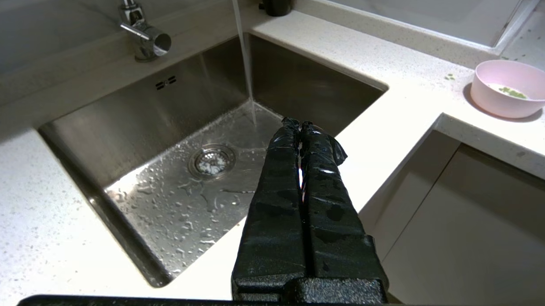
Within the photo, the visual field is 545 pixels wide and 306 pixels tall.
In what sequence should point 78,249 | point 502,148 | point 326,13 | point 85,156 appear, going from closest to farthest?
point 78,249
point 502,148
point 85,156
point 326,13

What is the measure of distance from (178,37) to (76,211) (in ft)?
1.56

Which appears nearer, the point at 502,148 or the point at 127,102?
the point at 502,148

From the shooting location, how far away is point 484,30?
1.762ft

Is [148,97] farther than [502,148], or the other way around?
[148,97]

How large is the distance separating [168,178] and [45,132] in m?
0.25

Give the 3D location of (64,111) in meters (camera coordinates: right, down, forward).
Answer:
(-0.377, -0.075, 0.515)

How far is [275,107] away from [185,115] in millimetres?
248

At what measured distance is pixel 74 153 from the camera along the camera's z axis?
1.812 feet

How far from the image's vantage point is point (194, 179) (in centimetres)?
65.9

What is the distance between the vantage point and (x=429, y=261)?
73.6 centimetres

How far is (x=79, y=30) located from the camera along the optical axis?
55.6 centimetres

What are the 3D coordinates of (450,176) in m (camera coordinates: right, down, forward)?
(0.340, 0.045, 0.548)

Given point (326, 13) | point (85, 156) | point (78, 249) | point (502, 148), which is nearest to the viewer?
point (78, 249)

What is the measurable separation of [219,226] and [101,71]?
405mm

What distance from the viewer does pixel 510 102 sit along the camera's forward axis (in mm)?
441

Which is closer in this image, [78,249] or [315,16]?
[78,249]

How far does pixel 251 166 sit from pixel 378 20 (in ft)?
1.46

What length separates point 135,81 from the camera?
580 mm

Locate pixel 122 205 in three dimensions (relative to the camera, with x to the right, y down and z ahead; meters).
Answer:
(-0.320, 0.112, 0.607)

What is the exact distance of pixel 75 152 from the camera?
1.815 ft

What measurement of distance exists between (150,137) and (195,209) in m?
0.21

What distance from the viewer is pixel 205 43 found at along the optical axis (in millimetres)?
678
